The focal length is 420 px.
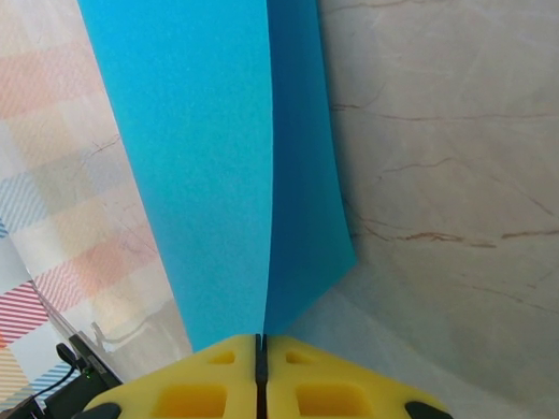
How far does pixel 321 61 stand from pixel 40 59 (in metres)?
0.16

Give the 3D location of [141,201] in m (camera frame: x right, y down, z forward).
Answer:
(-0.057, -0.003, 0.172)

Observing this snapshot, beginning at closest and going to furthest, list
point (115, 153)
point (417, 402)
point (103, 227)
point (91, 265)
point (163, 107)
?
point (417, 402), point (163, 107), point (115, 153), point (103, 227), point (91, 265)

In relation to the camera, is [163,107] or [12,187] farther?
[12,187]

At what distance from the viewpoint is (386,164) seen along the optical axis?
0.258 ft

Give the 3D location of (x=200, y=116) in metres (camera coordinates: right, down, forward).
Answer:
(-0.020, -0.024, 0.107)

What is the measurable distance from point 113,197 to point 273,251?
0.13 meters

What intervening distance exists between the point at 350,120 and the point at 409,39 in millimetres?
19

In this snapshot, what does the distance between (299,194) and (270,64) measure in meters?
0.03

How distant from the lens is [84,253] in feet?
0.96

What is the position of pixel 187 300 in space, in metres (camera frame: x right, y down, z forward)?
(-0.036, 0.036, 0.166)

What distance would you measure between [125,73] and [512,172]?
4.33 inches

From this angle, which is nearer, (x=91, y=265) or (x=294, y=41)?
(x=294, y=41)

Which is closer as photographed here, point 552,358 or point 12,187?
point 552,358

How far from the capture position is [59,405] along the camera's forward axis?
1.482ft

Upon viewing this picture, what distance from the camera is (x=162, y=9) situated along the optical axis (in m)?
0.10

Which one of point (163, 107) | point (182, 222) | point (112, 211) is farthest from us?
point (112, 211)

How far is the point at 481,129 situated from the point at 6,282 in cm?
79.1

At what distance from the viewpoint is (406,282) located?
0.09 meters

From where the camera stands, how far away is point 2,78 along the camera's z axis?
0.810 feet

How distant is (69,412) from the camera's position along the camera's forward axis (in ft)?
1.47

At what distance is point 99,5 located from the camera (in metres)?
0.12

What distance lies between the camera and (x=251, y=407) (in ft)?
0.21
